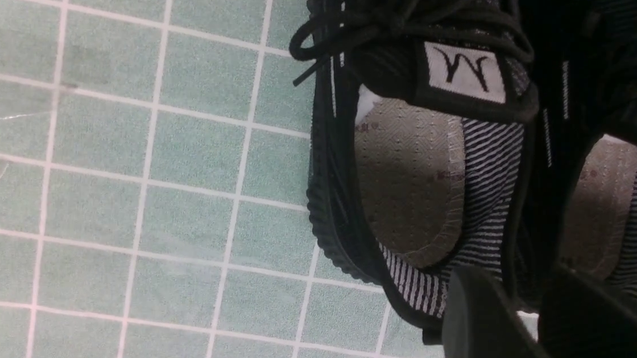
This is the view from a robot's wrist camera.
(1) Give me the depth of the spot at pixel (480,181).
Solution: Looks like 9.5 in.
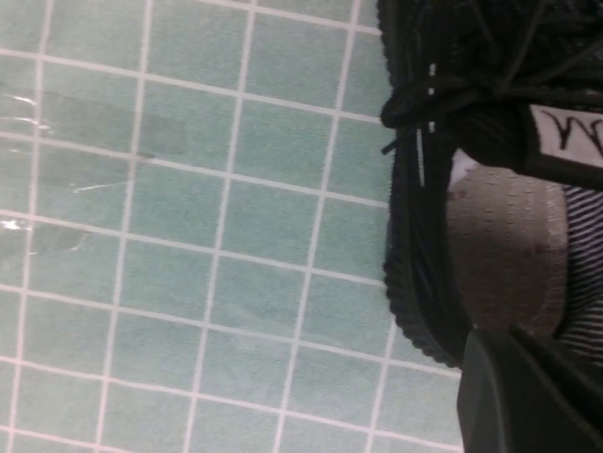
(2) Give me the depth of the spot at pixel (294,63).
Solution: Looks like 10.9 in.
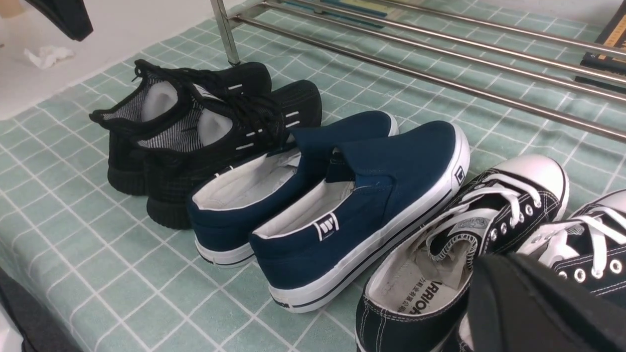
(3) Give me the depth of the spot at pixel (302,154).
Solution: Looks like 17.7 in.
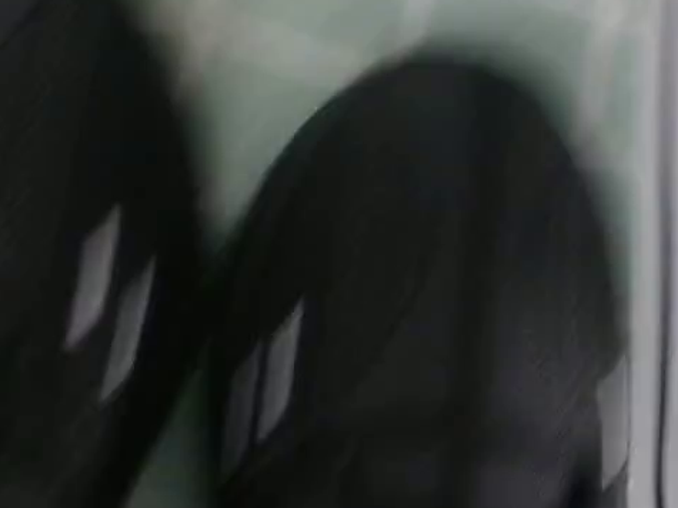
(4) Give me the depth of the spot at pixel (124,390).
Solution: Looks like 10.1 in.
